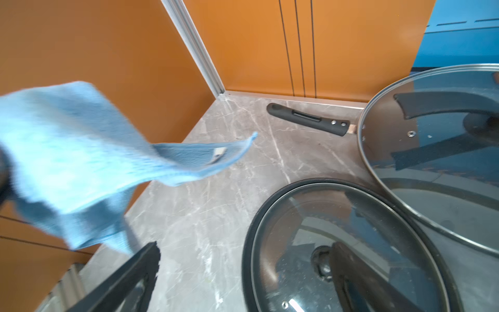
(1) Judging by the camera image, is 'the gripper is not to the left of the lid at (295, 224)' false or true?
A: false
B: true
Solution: A
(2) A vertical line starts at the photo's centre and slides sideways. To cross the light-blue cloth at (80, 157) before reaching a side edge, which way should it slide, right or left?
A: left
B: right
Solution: A
